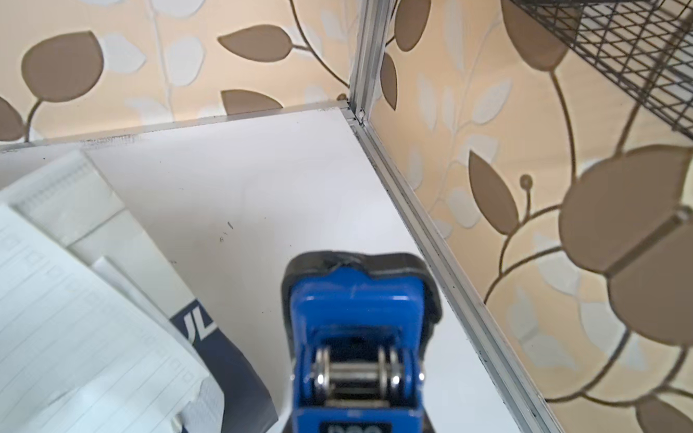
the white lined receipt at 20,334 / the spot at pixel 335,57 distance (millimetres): 560
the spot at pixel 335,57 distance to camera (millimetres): 608
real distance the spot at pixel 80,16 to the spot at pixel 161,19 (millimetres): 89
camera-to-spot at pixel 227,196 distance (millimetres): 506
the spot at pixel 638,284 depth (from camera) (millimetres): 272
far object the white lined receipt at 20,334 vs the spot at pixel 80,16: spot at pixel 80,16
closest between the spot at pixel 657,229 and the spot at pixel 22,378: spot at pixel 22,378
